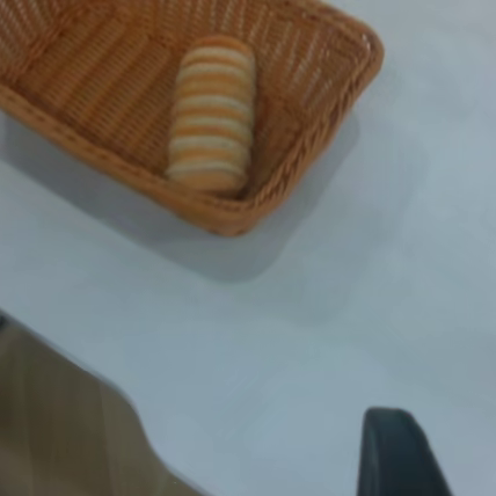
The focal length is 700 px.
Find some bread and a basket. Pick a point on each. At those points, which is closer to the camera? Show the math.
Bread: pixel (214, 92), depth ≈ 51.4 cm
Basket: pixel (82, 70), depth ≈ 57.6 cm
Comparison: 51.4 < 57.6
Closer: bread
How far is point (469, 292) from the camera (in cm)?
51.9
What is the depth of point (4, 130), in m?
0.558
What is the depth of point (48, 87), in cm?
56.7
